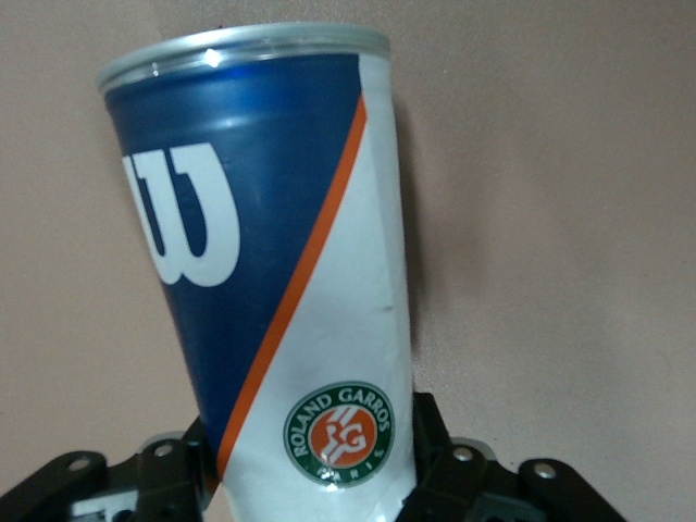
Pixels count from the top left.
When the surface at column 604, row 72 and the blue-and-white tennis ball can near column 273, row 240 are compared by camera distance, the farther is the surface at column 604, row 72.
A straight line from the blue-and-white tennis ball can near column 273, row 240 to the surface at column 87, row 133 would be 4.5in long.
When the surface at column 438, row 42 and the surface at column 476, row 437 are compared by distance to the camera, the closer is the surface at column 438, row 42.
